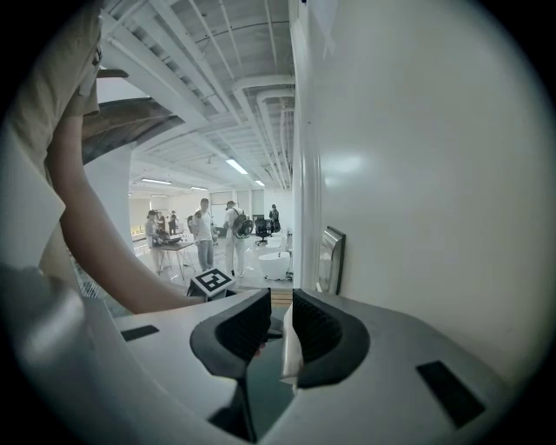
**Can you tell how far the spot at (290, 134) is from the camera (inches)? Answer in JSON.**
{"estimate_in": 68.9}

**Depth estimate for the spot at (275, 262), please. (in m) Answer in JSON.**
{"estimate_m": 2.611}

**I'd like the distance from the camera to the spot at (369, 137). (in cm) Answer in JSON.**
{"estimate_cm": 8.1}

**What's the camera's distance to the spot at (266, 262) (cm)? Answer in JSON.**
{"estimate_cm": 264.1}

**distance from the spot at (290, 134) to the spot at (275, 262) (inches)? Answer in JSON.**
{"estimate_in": 91.4}

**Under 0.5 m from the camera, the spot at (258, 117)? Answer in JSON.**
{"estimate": false}

